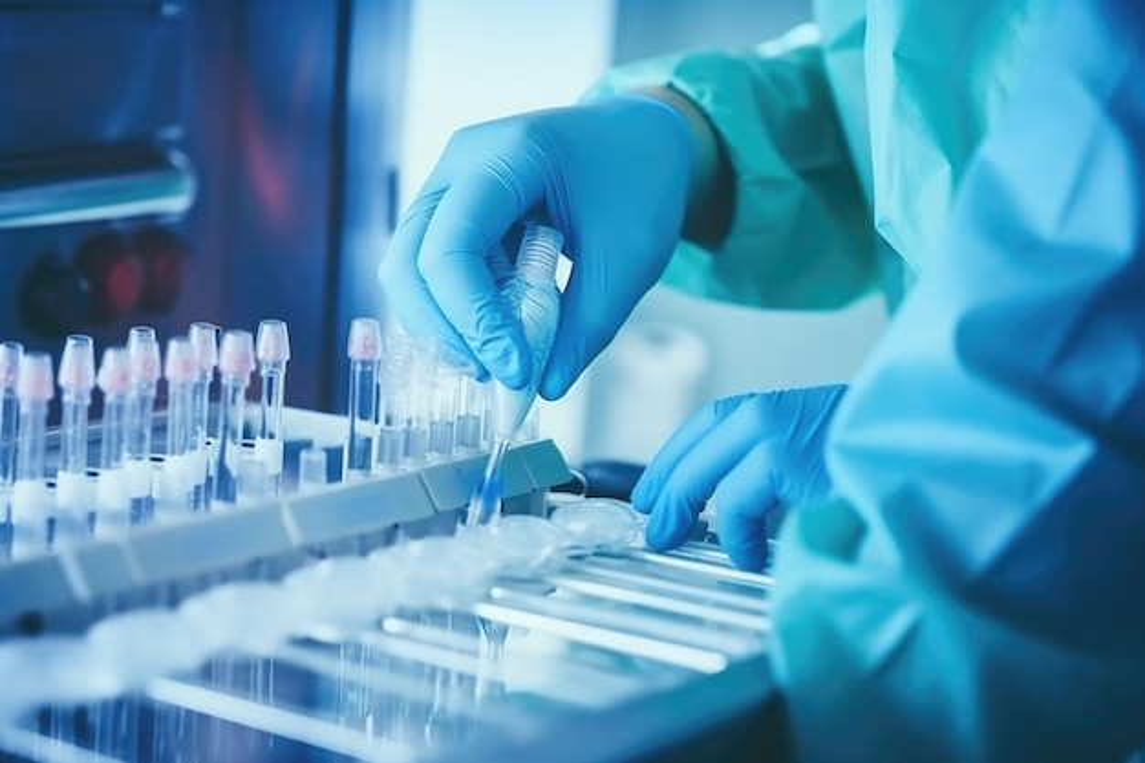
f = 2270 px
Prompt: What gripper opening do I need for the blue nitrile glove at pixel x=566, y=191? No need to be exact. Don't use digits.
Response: one hundred four millimetres

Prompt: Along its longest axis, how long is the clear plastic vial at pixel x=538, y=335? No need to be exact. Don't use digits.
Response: one hundred sixteen millimetres

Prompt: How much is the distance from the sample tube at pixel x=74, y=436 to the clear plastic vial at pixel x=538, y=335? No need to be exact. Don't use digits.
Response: one hundred ninety millimetres

